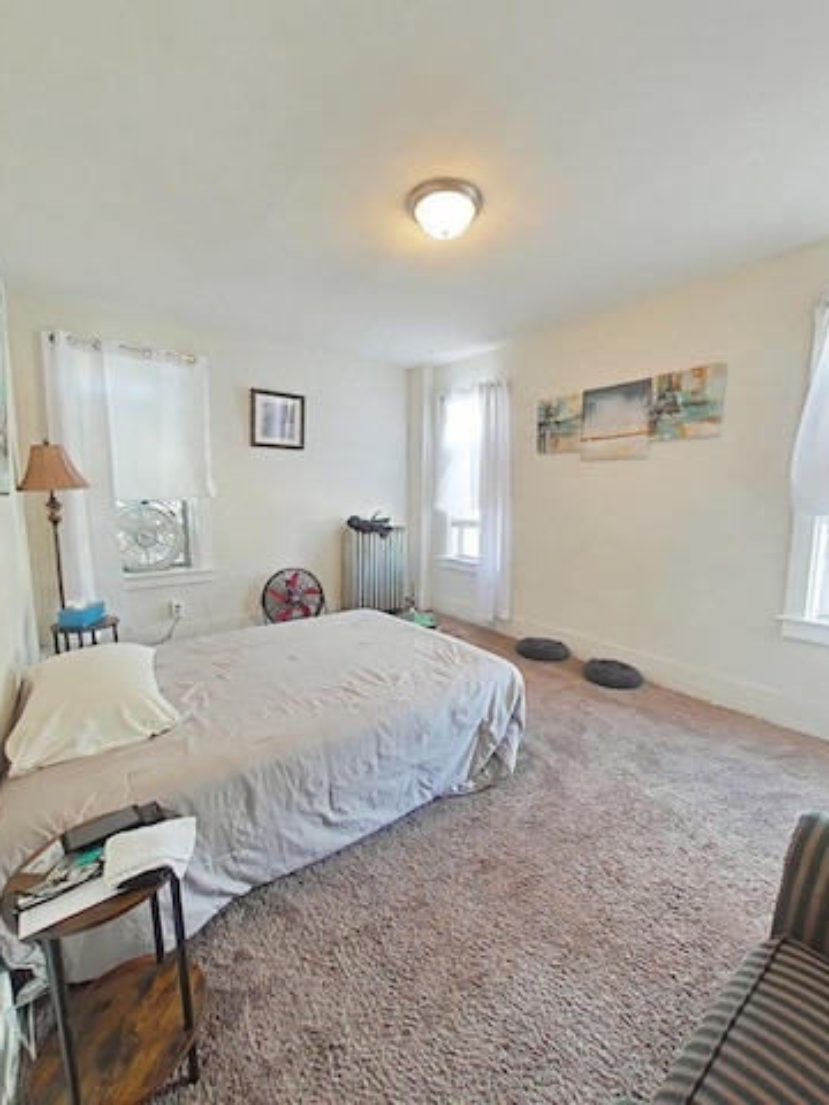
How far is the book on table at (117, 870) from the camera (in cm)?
99.5
